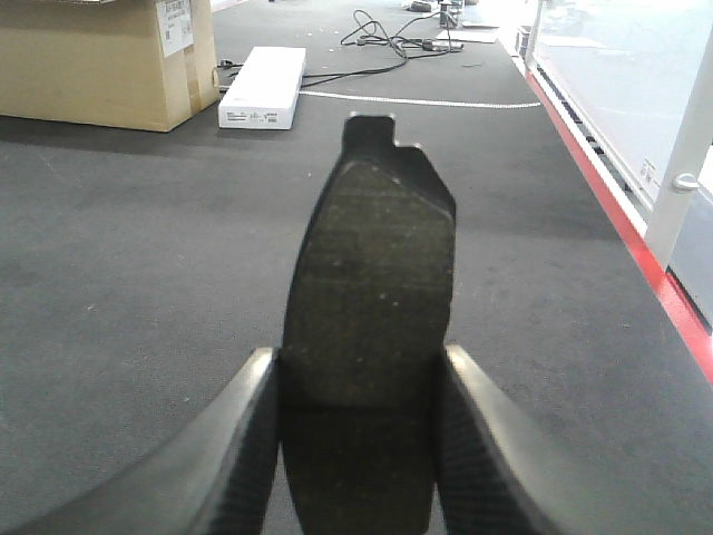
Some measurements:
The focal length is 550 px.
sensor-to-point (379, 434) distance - 13 centimeters
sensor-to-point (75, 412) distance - 45 centimeters
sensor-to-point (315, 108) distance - 120 centimeters
